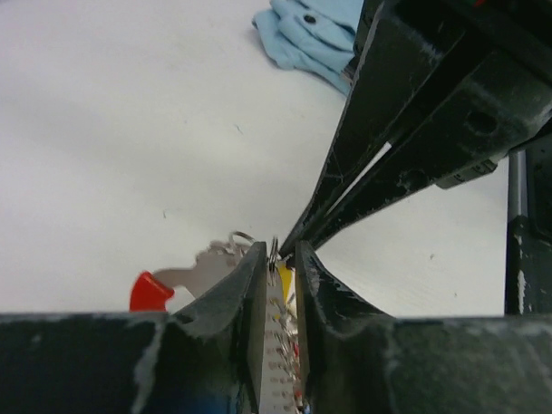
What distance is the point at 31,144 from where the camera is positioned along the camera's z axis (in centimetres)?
34.1

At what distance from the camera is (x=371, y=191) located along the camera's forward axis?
0.426 feet

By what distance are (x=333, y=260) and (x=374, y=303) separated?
0.164 feet

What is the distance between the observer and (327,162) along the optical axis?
0.443ft

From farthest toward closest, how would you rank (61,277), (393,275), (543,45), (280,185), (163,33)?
(163,33)
(280,185)
(393,275)
(61,277)
(543,45)

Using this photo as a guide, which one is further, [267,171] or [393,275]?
[267,171]

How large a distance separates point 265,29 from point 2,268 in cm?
41.8

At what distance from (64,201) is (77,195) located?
0.037 ft

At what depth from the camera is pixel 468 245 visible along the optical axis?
13.48 inches

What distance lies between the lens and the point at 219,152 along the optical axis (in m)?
0.370

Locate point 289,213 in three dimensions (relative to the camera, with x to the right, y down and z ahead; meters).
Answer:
(0.013, 0.006, 0.335)

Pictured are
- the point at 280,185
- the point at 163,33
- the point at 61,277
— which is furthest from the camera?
the point at 163,33

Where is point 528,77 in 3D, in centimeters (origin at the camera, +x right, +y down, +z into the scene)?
(6.0, -3.1, 8.1)

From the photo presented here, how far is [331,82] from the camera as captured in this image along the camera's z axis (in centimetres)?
46.9

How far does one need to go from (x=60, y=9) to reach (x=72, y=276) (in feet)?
1.386

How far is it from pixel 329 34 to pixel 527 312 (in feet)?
1.286

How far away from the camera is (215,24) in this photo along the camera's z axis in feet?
1.742

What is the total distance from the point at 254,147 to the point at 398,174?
0.904 ft

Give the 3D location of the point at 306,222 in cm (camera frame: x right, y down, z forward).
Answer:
(1.3, 0.7, 15.2)

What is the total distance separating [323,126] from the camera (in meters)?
0.421

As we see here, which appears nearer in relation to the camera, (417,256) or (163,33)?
(417,256)

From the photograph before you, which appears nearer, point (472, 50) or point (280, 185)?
point (472, 50)

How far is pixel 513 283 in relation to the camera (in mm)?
325
